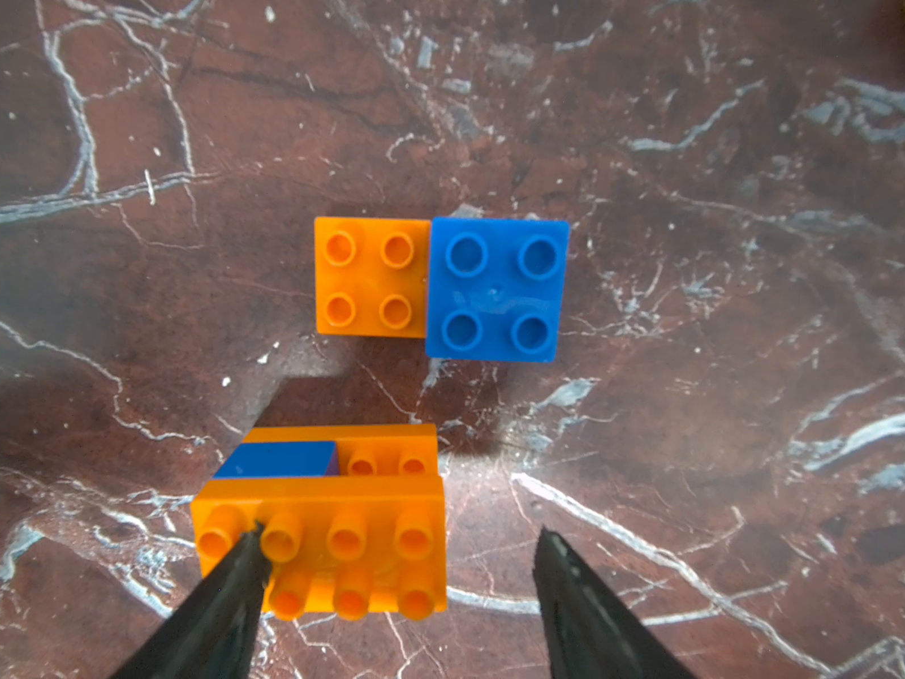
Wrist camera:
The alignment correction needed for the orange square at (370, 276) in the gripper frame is 0.9 cm left and 5.3 cm up.
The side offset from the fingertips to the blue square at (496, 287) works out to 2.2 cm right.
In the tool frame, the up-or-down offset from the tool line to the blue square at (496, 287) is 5.7 cm up.
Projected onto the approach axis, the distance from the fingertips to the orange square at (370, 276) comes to 4.2 cm.
